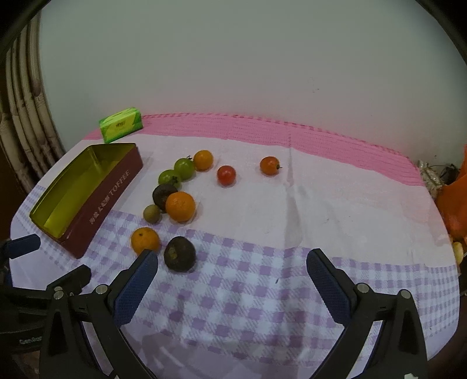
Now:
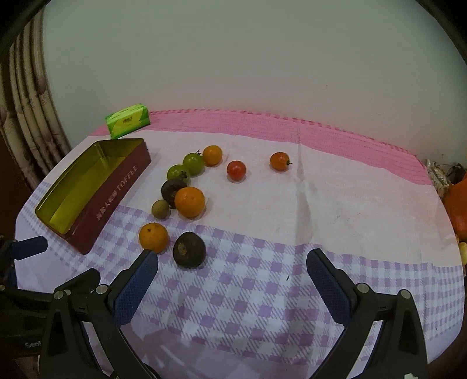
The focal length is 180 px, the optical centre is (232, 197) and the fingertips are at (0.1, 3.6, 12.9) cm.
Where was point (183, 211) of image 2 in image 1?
[174, 216]
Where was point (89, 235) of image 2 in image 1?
[83, 239]
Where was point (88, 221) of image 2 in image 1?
[81, 226]
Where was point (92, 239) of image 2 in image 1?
[85, 243]
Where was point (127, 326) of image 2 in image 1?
[125, 327]
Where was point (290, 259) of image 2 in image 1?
[279, 263]
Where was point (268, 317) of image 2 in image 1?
[257, 319]
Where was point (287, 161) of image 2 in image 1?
[277, 166]
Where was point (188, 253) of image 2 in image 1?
[178, 257]
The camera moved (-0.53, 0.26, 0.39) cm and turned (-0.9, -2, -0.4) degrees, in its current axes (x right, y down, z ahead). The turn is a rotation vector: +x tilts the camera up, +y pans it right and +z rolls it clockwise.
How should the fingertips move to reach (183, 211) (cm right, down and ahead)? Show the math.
In image 1: (174, 216)
Lens distortion: small
Corrected for the turn = (174, 216) rotated by (0.9, 2, 0.4) degrees = (181, 213)
Shift in x = 181 - 183 = -2 px, too small to triangulate
Depth ≈ 21.8 cm
Right of the camera ≈ -6.1 cm
Down from the camera ≈ 1.7 cm
Offset = (right, down, depth) - fingertips = (-6.1, 1.7, 21.8) - (0.1, 3.6, 12.9) = (-6.2, -1.9, 8.9) cm
Would closing now pinch that exact spot? no
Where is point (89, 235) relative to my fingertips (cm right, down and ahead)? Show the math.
In image 1: (83, 239)
Lens distortion: too large to triangulate
Depth ≈ 19.3 cm
Right of the camera ≈ -20.5 cm
Down from the camera ≈ 5.4 cm
Offset = (right, down, depth) - fingertips = (-20.5, 5.4, 19.3) - (0.1, 3.6, 12.9) = (-20.6, 1.8, 6.4) cm
Would closing now pinch that exact spot? no
